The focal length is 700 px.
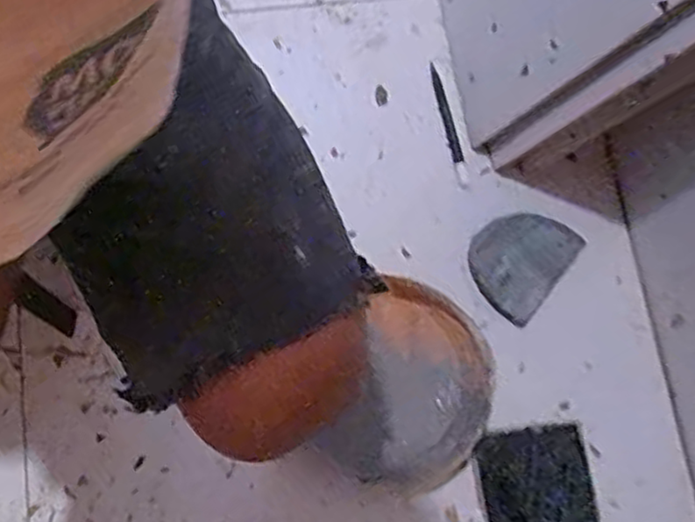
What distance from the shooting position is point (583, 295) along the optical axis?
777mm

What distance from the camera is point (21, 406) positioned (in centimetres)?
62.5

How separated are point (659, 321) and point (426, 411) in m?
0.27

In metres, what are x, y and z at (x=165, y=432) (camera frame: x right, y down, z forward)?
(-0.175, 0.164, 0.652)

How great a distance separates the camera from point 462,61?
32.30 inches

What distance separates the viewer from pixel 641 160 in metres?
0.78

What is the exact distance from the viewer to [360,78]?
2.603ft

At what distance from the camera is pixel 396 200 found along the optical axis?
0.78 metres

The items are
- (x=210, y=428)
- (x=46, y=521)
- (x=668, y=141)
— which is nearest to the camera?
(x=210, y=428)

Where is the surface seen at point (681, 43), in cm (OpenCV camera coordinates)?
(24.6, -16.6, 58.9)

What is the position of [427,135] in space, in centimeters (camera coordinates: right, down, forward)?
(8.2, -13.7, 79.3)

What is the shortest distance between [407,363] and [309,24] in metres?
0.40

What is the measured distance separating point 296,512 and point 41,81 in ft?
1.82

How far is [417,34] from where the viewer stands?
0.83m

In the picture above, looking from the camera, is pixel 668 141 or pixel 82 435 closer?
pixel 82 435

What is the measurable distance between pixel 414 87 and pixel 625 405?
39.1 centimetres

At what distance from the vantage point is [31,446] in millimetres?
622

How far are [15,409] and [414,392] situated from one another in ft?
1.26

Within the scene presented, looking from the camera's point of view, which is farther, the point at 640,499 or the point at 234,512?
the point at 640,499

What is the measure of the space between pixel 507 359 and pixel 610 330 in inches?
4.56

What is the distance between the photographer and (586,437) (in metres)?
0.75

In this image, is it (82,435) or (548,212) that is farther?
(548,212)

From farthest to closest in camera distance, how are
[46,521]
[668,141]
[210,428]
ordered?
1. [668,141]
2. [46,521]
3. [210,428]
